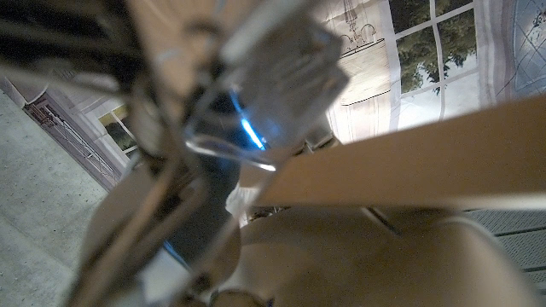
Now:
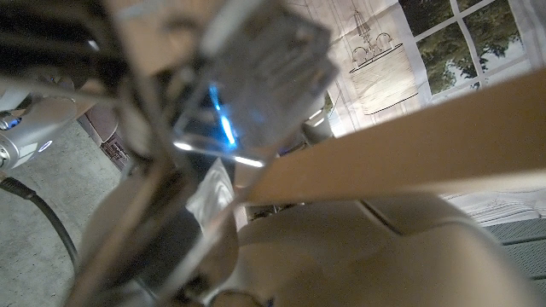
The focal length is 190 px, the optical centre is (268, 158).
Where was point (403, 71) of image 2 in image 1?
[381, 67]
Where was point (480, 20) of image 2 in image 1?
[450, 28]
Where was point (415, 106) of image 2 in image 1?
[386, 102]
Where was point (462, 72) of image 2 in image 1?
[429, 75]
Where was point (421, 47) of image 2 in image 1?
[400, 45]
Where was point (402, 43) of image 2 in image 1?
[384, 39]
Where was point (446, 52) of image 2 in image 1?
[419, 54]
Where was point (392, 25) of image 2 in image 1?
[378, 17]
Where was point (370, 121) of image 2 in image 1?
[345, 112]
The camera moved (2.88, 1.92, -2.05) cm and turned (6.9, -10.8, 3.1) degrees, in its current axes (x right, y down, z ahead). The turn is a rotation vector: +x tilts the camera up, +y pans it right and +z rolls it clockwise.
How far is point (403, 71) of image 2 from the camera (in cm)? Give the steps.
Same point in image 1: (381, 67)
Lens distortion: small, but non-square pixels can throw off triangulation
Depth by eye ≈ 41.6 cm
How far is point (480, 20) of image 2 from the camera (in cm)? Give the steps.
Same point in image 1: (450, 28)
Lens distortion: small, but non-square pixels can throw off triangulation
Depth by eye ≈ 38.1 cm
